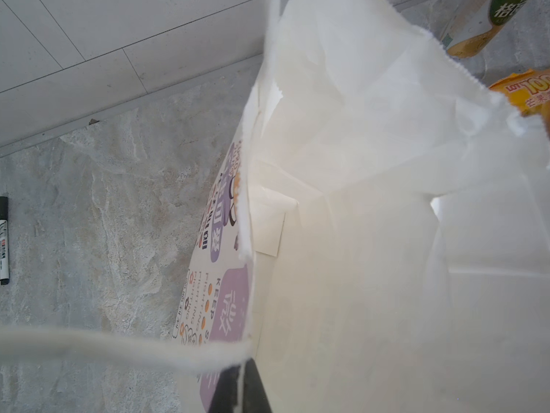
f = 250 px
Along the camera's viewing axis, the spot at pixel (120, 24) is 14.1 in out.
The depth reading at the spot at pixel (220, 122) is 16.3 in.
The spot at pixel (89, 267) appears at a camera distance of 13.1 in.
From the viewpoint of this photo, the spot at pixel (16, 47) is 12.7 in away.
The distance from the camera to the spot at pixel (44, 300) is 12.4 in.
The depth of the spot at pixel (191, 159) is 15.4 in.
